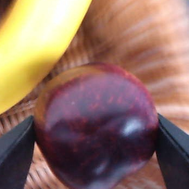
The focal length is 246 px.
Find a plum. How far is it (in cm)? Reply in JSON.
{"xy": [96, 128], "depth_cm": 9.3}
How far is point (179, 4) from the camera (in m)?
0.140
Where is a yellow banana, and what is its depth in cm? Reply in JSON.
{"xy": [21, 40], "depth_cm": 14.0}
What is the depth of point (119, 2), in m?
0.175
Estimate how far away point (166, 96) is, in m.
0.163
